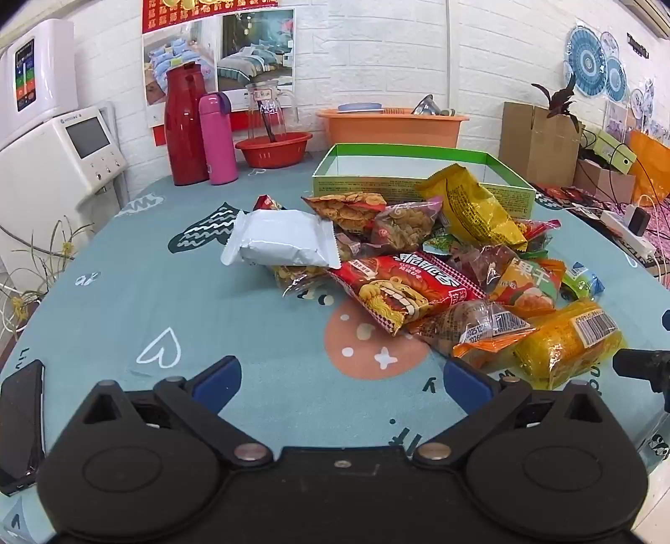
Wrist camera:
Input: Say which is more distant from the camera: the white packet at (281, 239) or the pink bottle.
Output: the pink bottle
Input: What distance separates the white packet at (281, 239) from the red bowl at (272, 147)?
Output: approximately 443 millimetres
Input: Which of the orange basin and the red noodle packet at (402, 289) is the camera farther from?
Output: the orange basin
Input: Tell me: the tall yellow bag or the red flask, which is nearer the camera?
Output: the tall yellow bag
